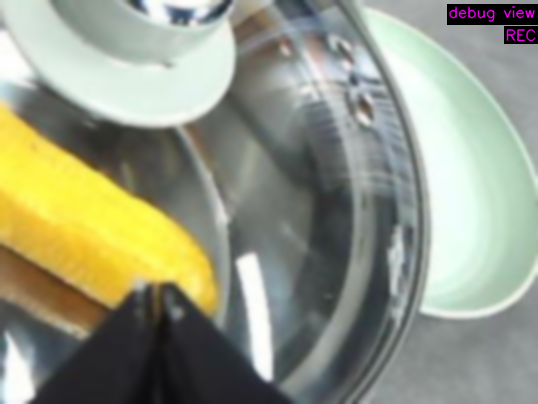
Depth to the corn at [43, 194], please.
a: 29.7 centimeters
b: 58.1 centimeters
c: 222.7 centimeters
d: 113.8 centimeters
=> a
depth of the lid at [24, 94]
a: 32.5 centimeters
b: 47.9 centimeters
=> a
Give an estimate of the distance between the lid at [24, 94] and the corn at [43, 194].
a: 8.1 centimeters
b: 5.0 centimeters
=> b
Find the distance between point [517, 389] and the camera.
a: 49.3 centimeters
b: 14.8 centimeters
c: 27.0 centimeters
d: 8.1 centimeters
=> a
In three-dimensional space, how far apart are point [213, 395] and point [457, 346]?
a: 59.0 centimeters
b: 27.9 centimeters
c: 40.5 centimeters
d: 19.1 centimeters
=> c
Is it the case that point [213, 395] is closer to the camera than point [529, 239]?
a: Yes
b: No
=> a
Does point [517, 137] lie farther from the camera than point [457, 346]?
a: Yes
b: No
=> a
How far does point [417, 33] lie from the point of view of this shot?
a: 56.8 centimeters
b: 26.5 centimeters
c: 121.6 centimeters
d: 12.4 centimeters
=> a
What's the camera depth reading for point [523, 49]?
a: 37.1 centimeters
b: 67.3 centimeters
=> b
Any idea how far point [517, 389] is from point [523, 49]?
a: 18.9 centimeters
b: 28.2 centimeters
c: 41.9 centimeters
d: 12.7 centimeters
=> b
